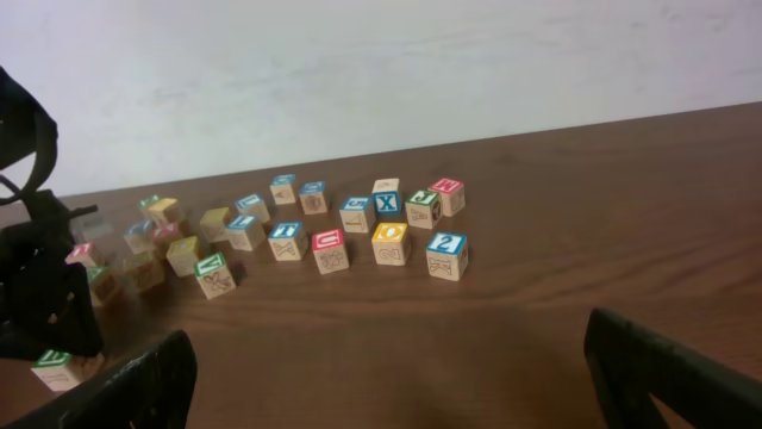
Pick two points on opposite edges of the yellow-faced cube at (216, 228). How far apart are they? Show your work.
Real size ≈ 4.0 cm
Endpoints: (213, 209), (218, 240)
Apparent size = √((218 - 213)² + (240 - 209)²) = 31 px
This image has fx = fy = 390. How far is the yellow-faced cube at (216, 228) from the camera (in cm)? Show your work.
Distance from the camera = focal length × real size / apparent size = 390 × 4.0 / 31 = 50.3 cm
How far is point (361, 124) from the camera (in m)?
0.604
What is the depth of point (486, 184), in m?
0.482
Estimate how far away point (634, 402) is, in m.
0.081
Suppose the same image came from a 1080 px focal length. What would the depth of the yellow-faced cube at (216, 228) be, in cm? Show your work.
Distance from the camera = focal length × real size / apparent size = 1080 × 4.0 / 31 = 139.4 cm
